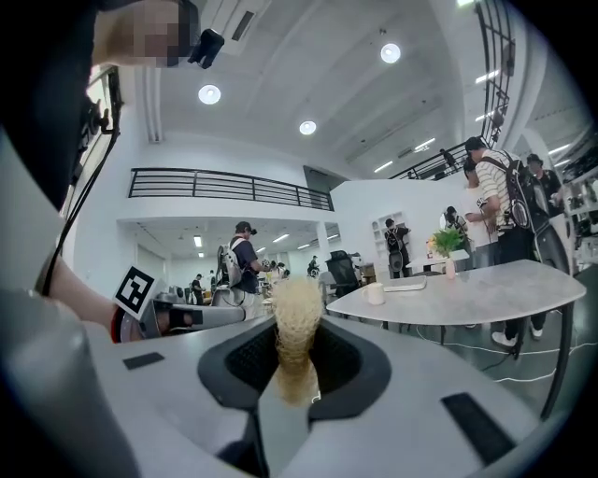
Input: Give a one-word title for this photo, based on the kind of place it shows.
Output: Workspace
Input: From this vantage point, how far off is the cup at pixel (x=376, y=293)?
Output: 0.6 m
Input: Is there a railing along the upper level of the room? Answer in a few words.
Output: Yes, a dark railing.
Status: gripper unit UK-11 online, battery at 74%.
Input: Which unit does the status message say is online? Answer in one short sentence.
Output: The unit that is online is UK-11.
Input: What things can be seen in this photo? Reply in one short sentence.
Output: There is a gripper holding a yellowish scrubber, a white table with a cup and a green plant, an office chair, and several people.
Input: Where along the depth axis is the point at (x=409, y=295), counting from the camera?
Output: 0.6 m
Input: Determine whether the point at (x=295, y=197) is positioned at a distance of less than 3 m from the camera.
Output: No
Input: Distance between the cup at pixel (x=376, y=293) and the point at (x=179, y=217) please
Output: 3.3 m
